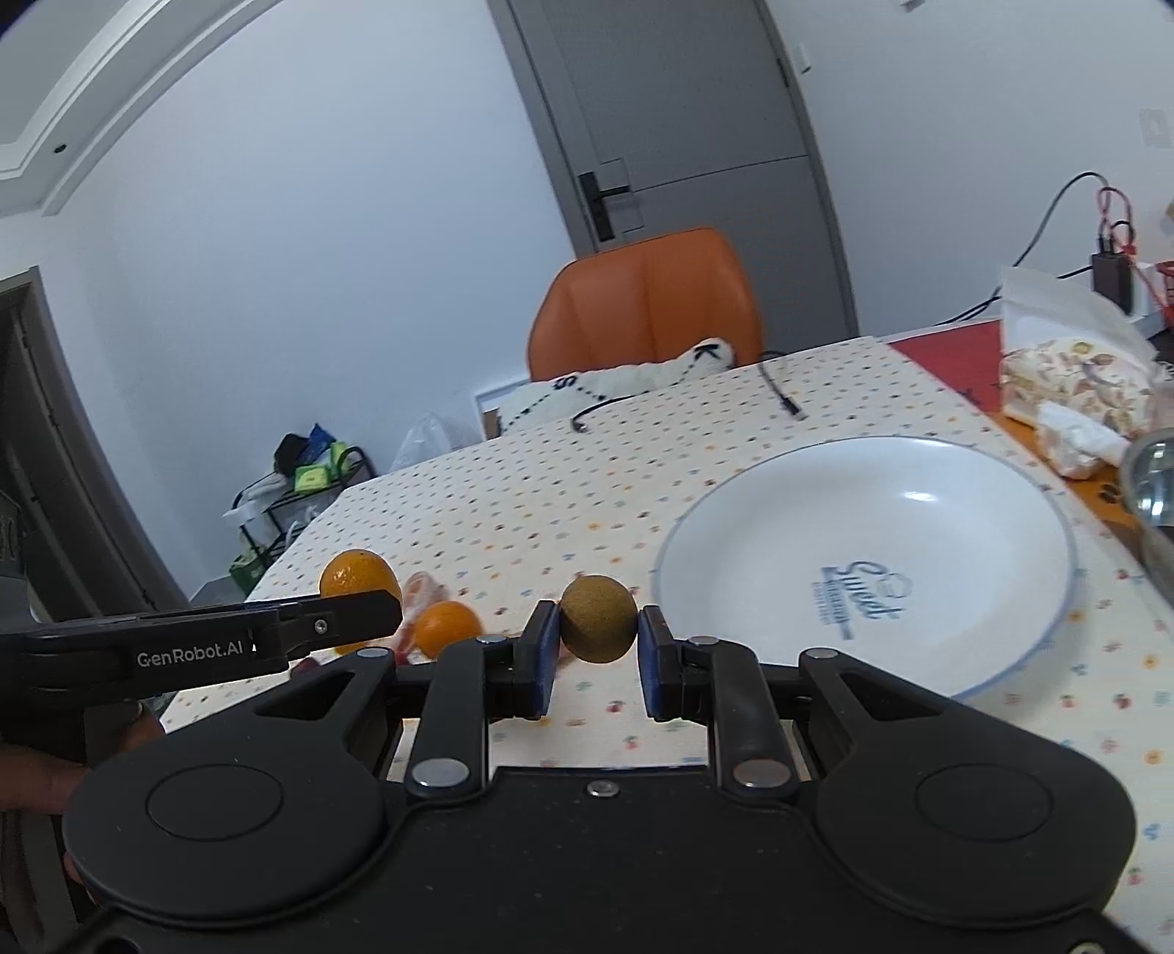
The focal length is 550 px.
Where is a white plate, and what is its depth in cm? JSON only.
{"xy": [919, 558], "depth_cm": 25.4}
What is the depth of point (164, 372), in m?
1.84
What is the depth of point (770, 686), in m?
0.09
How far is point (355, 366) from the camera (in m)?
1.87
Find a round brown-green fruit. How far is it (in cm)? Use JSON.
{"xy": [596, 624], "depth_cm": 12.8}
